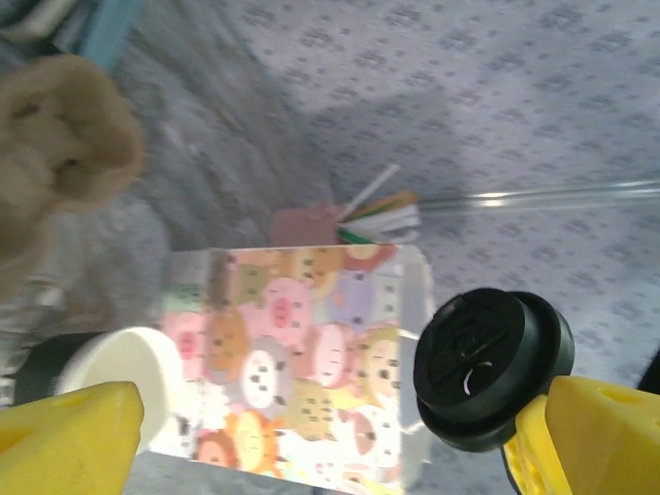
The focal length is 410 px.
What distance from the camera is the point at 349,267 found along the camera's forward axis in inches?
13.89

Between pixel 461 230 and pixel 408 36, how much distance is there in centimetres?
48.2

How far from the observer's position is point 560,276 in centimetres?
81.6

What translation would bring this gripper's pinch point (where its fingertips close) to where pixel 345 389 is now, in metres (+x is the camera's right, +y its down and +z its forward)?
(0.008, 0.080, 0.237)

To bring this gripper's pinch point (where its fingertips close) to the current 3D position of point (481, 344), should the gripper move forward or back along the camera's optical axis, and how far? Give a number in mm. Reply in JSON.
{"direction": "forward", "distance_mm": 104}

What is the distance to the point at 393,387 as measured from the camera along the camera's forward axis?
312 mm

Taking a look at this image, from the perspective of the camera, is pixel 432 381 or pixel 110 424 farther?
pixel 432 381

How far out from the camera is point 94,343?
25.8 centimetres

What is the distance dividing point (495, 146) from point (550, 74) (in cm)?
18.1

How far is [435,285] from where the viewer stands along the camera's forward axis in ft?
2.973

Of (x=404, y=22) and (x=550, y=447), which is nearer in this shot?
(x=550, y=447)

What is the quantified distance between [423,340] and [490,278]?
0.691 m

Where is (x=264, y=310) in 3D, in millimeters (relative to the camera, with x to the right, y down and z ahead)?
(-66, 59, 378)

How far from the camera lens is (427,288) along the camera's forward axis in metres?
0.439

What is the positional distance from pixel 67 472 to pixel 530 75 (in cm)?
70.8

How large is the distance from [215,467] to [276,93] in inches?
22.26

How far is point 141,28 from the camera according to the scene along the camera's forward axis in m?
0.424

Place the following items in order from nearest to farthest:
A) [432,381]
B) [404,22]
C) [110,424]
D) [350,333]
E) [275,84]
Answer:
[110,424] → [432,381] → [350,333] → [404,22] → [275,84]

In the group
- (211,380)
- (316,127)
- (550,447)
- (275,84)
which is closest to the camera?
(550,447)

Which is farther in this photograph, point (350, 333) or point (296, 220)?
point (296, 220)

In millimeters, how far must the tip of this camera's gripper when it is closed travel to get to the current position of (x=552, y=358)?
122

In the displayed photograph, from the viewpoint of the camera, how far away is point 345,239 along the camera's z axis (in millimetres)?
591

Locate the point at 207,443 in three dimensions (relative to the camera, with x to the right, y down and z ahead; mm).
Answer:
(-123, 189, 388)

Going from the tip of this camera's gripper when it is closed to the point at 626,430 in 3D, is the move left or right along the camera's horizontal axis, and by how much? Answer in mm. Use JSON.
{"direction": "right", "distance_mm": 48}

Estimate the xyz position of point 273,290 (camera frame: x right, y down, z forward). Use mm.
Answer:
(-57, 39, 379)

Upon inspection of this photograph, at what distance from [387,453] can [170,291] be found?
27.7cm

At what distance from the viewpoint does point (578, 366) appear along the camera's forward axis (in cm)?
74.5
